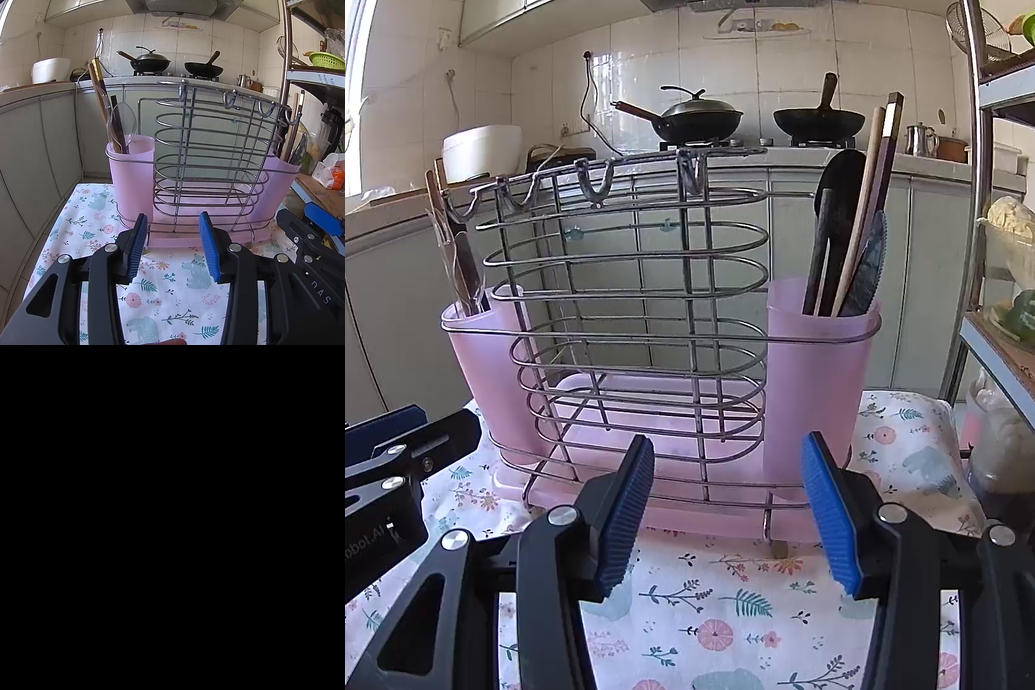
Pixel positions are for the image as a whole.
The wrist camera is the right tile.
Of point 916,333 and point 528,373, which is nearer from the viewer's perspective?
point 528,373

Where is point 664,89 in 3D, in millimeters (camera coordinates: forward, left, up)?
(1344, 137, 1065)

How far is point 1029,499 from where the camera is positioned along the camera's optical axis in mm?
428

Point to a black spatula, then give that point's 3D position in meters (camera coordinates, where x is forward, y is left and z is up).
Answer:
(836, 216), at (0.190, -0.078, 0.071)

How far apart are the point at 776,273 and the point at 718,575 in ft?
3.007

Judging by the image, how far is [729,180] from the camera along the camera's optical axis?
95.6 centimetres

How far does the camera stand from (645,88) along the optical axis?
1365 mm

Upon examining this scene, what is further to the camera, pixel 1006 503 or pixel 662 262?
pixel 662 262

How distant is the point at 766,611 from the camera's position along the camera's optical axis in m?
0.183

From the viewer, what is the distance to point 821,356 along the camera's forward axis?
0.537 ft

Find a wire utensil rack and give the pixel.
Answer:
(634, 311)

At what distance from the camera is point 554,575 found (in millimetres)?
59

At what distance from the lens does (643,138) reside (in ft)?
4.806

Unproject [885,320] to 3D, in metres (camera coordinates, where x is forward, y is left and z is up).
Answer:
(0.996, -0.564, 0.073)

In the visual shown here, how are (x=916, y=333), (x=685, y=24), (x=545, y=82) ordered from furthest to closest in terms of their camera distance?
(x=545, y=82) → (x=685, y=24) → (x=916, y=333)

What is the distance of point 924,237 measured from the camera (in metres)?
0.865

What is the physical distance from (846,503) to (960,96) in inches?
66.51

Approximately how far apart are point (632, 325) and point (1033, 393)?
1.096m

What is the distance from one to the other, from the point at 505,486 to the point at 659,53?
1.691 metres
